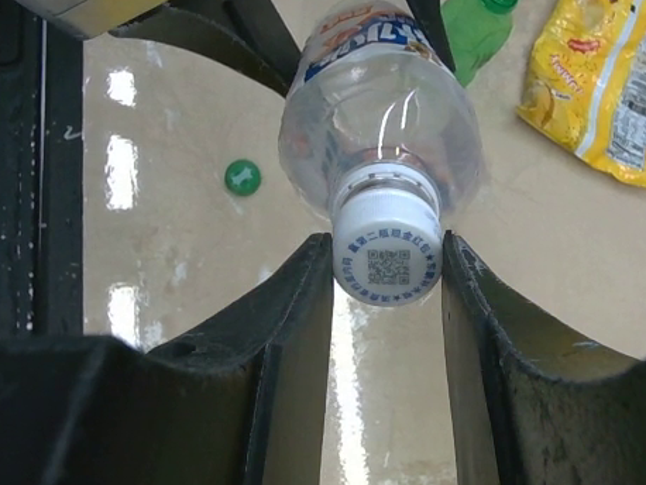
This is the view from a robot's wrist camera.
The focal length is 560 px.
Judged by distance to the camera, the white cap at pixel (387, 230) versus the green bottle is closer.
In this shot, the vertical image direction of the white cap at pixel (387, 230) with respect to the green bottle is down.
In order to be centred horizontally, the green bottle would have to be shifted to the left.
